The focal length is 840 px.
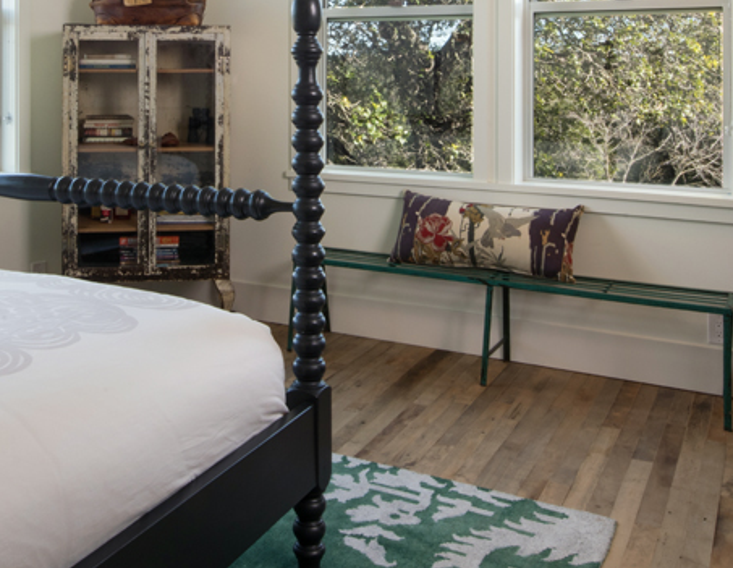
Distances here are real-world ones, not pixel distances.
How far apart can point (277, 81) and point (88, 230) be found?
1.16m

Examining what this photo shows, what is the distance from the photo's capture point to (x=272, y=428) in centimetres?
178

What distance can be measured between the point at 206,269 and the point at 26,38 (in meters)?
1.35

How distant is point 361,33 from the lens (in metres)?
4.06

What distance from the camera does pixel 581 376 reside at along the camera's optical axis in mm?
3574

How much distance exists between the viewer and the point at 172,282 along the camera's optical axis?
447cm

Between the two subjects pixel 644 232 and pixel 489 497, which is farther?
pixel 644 232

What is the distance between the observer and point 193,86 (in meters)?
4.02

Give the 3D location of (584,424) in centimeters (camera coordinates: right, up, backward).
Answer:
(80, -51, -304)

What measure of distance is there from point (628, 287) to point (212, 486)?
2.25m

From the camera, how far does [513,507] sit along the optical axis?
243 centimetres

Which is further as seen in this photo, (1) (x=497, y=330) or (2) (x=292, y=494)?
(1) (x=497, y=330)

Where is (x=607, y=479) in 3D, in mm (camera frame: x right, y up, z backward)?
(752, -611, -2605)

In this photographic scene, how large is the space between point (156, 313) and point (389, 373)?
6.36 feet

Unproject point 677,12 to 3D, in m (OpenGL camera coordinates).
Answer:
(1.24, 1.09, -3.29)

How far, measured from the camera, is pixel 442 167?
3943 millimetres

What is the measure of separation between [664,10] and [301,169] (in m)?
2.15

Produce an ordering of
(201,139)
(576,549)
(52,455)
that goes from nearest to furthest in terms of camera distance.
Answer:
(52,455), (576,549), (201,139)

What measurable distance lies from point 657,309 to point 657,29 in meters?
1.14

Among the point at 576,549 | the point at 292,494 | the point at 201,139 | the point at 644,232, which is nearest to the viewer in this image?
the point at 292,494

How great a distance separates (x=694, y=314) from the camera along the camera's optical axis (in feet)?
11.0

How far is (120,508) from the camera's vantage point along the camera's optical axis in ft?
4.46

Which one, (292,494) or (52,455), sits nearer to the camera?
(52,455)
